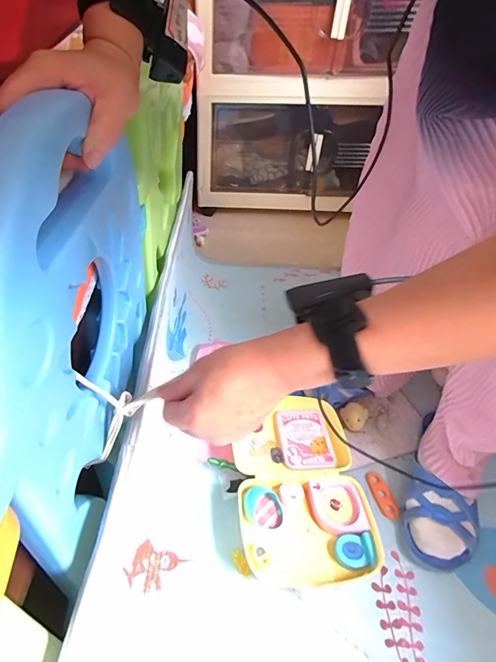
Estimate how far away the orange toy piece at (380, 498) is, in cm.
62.5
